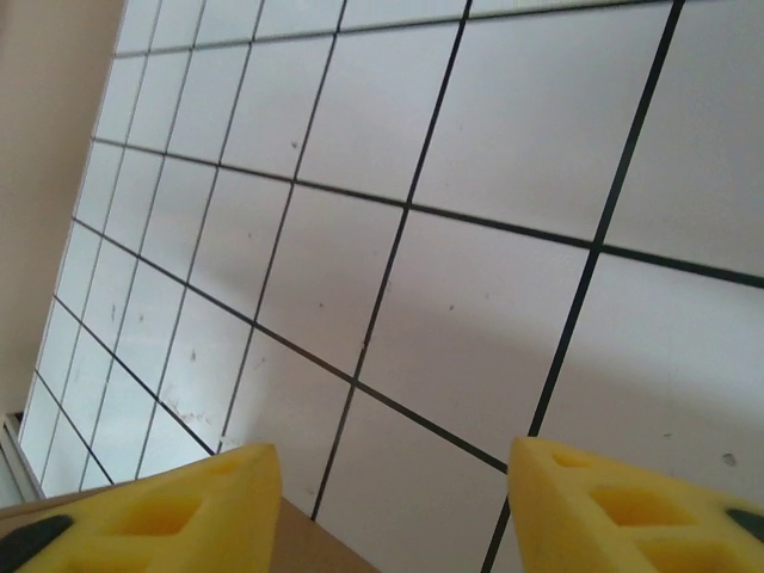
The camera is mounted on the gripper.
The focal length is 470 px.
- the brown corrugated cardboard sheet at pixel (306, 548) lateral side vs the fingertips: left
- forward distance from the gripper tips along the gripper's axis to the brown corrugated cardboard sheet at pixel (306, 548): 3.8 in
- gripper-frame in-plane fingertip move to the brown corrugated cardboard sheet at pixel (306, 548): 1.7 in to the left; 6.6 in down
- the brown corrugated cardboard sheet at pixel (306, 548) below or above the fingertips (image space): below
